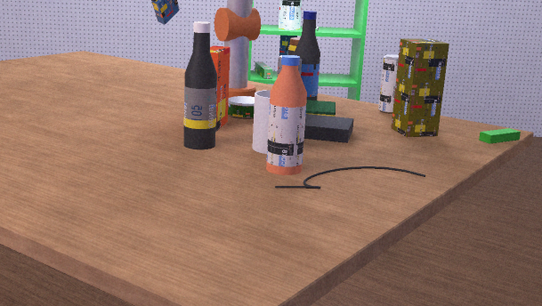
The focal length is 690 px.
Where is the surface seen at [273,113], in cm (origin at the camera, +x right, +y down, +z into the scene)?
(0.4, -6.6, 114.1)

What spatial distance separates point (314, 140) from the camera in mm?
1376

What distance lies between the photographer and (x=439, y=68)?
1.414 m

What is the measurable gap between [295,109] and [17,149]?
0.505 m

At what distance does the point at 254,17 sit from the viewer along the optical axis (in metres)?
1.631

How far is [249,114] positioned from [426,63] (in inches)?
15.39

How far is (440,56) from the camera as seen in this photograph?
4.616ft

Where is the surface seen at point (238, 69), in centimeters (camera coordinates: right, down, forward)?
(-7.7, -20.0, 165.4)

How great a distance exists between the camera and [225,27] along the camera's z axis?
161.2 centimetres

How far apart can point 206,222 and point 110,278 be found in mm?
189

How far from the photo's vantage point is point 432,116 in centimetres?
144.3

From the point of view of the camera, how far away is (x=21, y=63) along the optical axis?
6.690 ft

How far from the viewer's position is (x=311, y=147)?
133.2 centimetres

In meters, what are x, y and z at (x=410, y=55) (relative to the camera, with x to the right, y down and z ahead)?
(0.284, -0.198, 1.409)

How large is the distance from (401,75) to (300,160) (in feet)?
1.311

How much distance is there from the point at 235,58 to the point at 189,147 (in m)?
0.428

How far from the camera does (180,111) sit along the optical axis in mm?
1557

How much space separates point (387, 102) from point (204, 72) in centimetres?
55.7
